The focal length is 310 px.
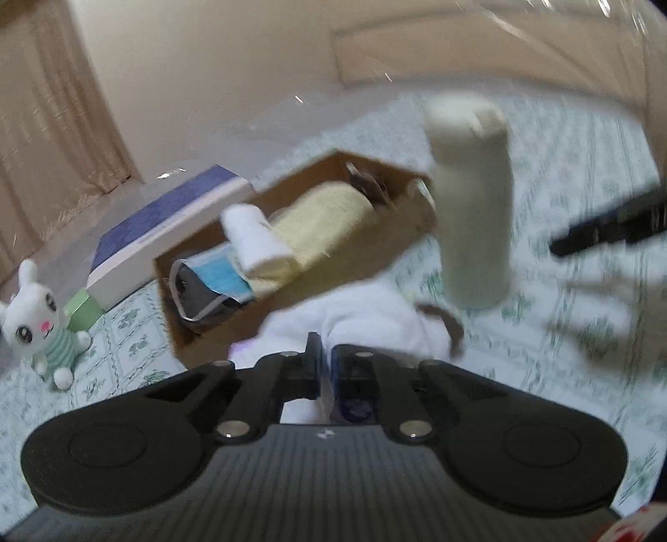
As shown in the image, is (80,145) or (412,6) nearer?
(412,6)

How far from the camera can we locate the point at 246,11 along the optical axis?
110.0 cm

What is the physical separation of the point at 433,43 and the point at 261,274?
1383 mm

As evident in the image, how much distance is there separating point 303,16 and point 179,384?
1.833 m

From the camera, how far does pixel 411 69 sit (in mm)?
1252

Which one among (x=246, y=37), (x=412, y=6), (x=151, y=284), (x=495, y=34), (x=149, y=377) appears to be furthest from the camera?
(x=246, y=37)

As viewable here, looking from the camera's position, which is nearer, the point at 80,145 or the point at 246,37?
the point at 246,37

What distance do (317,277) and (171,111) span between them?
1.221 m

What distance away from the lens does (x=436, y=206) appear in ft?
0.751

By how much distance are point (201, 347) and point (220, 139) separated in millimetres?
1244

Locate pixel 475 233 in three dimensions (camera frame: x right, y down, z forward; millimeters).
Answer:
(113, -23, 213)

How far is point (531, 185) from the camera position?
14.62 inches

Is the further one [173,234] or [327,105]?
[327,105]

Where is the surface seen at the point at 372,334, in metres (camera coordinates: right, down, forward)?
(0.021, 0.032, 0.137)

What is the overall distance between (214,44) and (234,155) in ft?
2.271

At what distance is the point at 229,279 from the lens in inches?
13.18

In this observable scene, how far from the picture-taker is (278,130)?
1009 millimetres

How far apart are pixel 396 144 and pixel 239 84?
103.5cm

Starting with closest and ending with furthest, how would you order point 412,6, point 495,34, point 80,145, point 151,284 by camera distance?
point 151,284 < point 495,34 < point 412,6 < point 80,145

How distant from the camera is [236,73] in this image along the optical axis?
121.2cm

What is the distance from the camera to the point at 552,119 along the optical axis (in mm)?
551

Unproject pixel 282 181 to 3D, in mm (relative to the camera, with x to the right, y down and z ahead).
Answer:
(-65, -126, 458)

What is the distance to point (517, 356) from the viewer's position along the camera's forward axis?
0.211 m
